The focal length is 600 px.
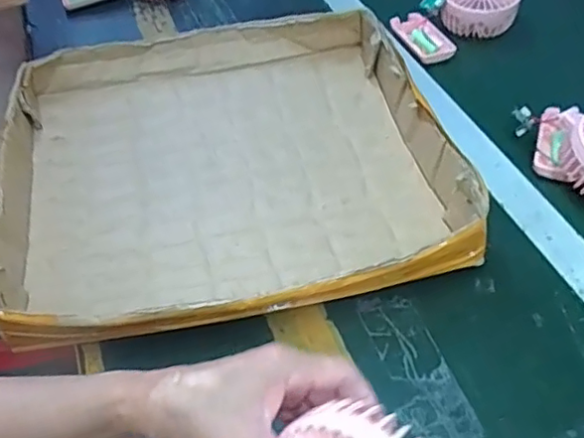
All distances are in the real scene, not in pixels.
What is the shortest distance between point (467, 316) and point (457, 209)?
3.75 inches

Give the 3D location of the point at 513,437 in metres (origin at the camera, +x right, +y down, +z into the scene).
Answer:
(0.154, 0.153, 0.424)

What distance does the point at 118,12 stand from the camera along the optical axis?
34.45 inches

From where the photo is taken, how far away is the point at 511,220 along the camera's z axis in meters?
0.566

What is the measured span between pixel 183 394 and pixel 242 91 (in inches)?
18.79

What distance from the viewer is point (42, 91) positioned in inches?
27.06

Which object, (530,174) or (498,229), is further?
(530,174)

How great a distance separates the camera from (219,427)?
0.967 ft

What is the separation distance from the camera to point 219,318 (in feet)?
1.523

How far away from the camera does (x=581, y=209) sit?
0.586 metres

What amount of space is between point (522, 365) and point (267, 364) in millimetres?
243

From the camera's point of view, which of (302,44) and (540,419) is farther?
(302,44)

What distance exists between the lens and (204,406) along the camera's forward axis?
30.1 centimetres

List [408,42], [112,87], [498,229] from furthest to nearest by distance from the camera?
[408,42]
[112,87]
[498,229]

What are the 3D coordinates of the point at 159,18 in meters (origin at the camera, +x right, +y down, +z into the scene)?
(-0.189, -0.282, 0.860)

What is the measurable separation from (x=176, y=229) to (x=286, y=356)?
26.9cm

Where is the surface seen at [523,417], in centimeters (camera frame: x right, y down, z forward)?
(16.4, 14.2, 43.5)

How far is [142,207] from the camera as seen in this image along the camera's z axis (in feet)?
1.891

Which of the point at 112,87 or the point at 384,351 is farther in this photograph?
the point at 112,87

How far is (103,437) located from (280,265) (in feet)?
0.795

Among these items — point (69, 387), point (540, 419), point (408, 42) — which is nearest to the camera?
point (69, 387)

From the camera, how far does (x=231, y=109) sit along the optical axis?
2.265 feet

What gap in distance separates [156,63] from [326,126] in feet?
0.725
